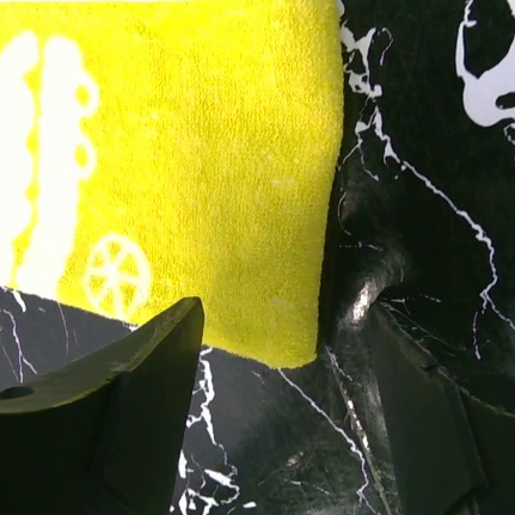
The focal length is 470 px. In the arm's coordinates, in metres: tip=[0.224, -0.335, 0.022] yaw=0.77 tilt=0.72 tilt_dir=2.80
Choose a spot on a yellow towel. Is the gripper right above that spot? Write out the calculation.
Yellow towel: at (124, 129)
Spot straight below the gripper: (286, 316)
Offset right in the picture ~ -0.062 m
Offset up in the picture ~ 0.058 m
Picture right, in the arm's axes = (cos(yaw), sin(yaw)) = (cos(0.77), sin(0.77)) = (0.718, 0.696)
Picture up, in the arm's axes = (-sin(yaw), cos(yaw)) = (-0.696, 0.718)
Move = offset right * picture right + offset up * picture up = -0.062 * (0.718, 0.696) + 0.058 * (-0.696, 0.718) = (-0.085, -0.002) m
Goal = tip + move = (0.224, -0.335) + (-0.085, -0.002) = (0.139, -0.337) m
Length of the move = sqrt((-0.085)**2 + (-0.002)**2) = 0.085 m
Lined up (within 0.02 m)? 0.085 >= 0.02, so no
